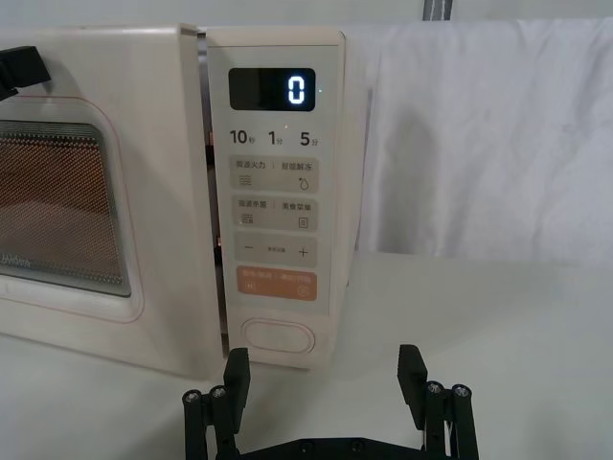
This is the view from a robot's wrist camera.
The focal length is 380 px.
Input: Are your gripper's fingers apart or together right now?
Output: My gripper is open, with its fingers apart.
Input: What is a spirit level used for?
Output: A spirit level is used to check whether a surface is perfectly horizontal or vertical.
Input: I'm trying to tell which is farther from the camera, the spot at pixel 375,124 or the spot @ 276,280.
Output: spot at pixel 375,124
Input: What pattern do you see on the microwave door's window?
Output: A fine dotted mesh
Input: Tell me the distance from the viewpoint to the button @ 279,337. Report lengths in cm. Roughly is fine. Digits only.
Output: 29
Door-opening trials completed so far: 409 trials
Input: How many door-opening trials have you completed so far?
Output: I have completed 409 door-opening trials so far.
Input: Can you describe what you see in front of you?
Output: I see a cream-coloured microwave with its door slightly ajar and a lit display, standing on a white surface in front of a white cloth, with my black gripper fingers at the bottom.
